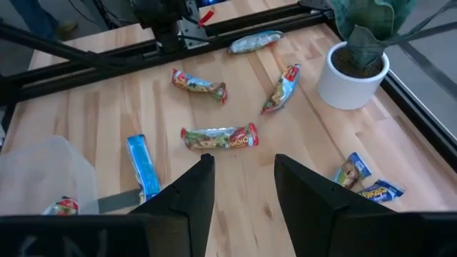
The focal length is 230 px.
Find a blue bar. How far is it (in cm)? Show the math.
Location: (143, 165)
Edge pixels: (134, 170), (153, 166)
Size in pixels = sqrt((153 - 134)^2 + (170 - 166)^2) = 19 px
True size ≈ 2.9 cm
Distance = focal length * true size / size in pixels = 230 * 2.9 / 19 = 35.1 cm
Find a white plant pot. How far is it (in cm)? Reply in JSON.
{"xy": [354, 82], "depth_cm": 35.2}
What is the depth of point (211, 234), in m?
0.32
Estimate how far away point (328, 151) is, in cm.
37.1
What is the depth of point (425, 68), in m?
1.50
